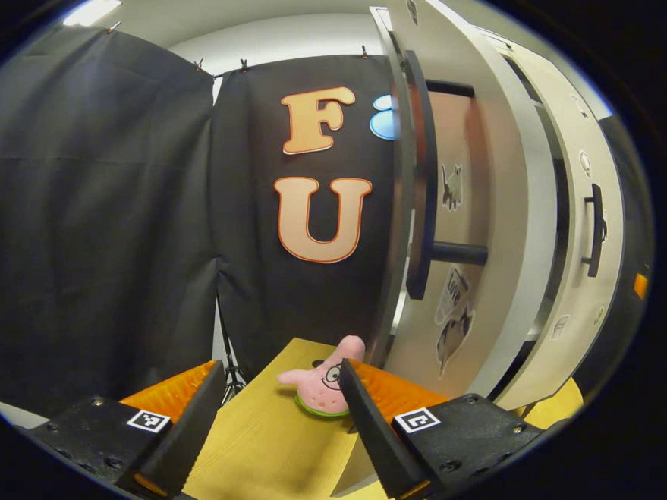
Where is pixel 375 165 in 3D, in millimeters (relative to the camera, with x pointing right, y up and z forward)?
(141, 291, 705)

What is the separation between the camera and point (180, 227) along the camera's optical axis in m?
0.656

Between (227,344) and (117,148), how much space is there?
0.868 metres

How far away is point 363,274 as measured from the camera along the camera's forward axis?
763 millimetres

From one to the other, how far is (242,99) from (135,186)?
2.073 feet

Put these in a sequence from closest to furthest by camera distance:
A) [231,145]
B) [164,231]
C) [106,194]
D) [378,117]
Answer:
1. [106,194]
2. [164,231]
3. [378,117]
4. [231,145]

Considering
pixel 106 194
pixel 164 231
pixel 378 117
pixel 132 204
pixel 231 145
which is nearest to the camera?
pixel 106 194

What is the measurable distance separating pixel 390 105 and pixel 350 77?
22.7 centimetres

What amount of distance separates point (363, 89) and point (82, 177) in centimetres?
93.6

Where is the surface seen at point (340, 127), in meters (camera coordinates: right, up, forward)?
(0.042, 0.458, 0.712)

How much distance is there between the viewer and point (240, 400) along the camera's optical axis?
447mm

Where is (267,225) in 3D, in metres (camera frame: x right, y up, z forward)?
(-0.227, 0.096, 0.813)

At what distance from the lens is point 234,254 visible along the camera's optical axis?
0.799 m

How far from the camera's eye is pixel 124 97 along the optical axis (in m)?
0.370

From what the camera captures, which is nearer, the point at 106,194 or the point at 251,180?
the point at 106,194

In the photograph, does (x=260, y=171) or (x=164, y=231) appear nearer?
(x=164, y=231)

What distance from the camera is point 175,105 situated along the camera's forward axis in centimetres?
57.8

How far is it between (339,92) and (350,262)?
69.0cm

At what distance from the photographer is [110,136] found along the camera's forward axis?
1.227ft

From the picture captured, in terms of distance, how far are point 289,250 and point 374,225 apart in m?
0.297

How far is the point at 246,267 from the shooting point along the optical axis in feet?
2.697

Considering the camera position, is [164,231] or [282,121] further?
[282,121]

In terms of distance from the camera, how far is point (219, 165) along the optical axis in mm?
763
